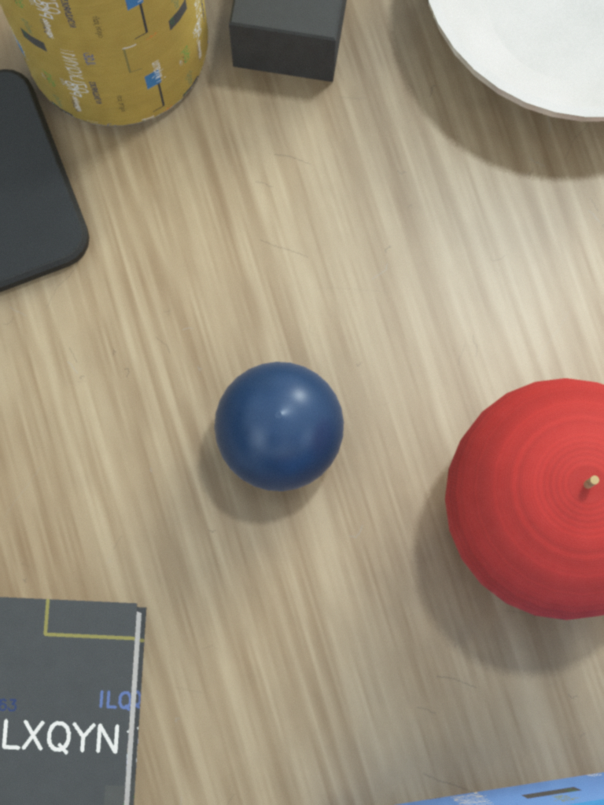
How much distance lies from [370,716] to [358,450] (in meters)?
0.090

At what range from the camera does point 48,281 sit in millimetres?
518

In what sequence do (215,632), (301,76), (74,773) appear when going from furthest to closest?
(301,76) > (215,632) > (74,773)

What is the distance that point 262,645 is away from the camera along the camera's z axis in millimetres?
495

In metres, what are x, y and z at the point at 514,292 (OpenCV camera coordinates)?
(0.075, -0.039, 0.518)

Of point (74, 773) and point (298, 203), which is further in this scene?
point (298, 203)

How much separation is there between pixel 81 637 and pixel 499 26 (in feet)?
0.857

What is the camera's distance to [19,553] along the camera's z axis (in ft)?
1.641

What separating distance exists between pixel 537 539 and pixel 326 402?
3.27 inches

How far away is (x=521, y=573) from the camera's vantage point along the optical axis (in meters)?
0.443

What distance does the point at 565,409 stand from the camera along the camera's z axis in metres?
0.445

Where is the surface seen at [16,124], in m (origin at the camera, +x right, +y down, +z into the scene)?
(-0.101, -0.098, 0.519)

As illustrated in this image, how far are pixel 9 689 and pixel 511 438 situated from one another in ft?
0.574

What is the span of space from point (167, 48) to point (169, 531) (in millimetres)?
161

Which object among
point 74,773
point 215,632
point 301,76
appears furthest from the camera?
point 301,76

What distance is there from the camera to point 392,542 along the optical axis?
1.645ft

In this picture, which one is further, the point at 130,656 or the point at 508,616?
the point at 508,616

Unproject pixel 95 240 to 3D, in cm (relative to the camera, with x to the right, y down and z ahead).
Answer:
(-7.3, -5.7, 52.0)

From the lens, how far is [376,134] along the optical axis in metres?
0.528

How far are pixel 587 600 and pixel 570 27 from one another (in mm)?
214

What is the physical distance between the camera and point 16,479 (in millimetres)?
505

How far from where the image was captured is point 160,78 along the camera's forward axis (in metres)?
0.496
